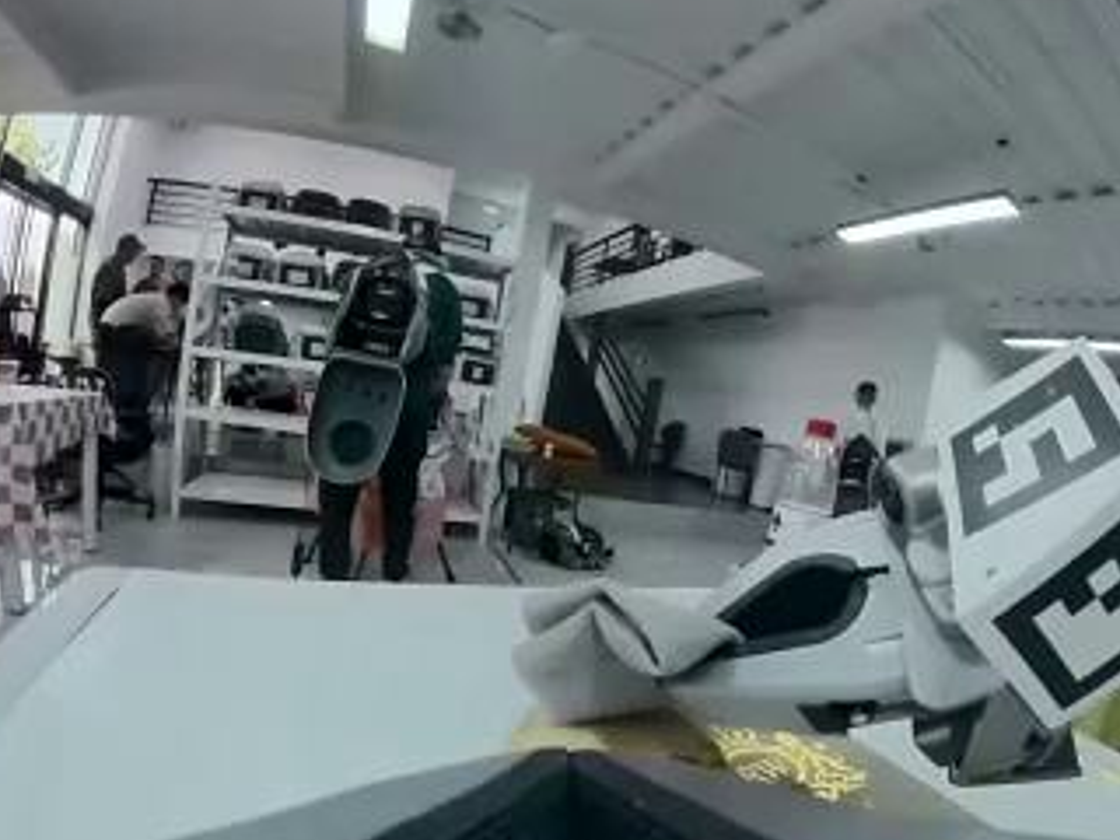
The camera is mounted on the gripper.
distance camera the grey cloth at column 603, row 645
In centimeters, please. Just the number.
21.4
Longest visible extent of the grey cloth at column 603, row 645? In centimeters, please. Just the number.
9.3
